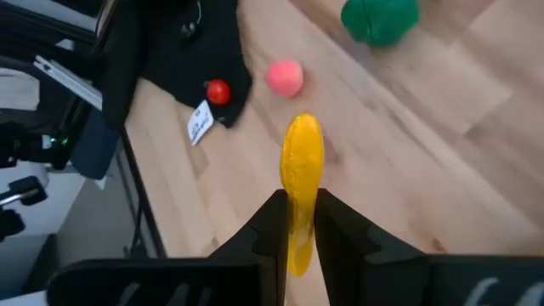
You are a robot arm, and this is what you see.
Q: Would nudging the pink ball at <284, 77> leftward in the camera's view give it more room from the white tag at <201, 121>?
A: No.
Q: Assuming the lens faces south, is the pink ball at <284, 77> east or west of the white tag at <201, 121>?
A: West.
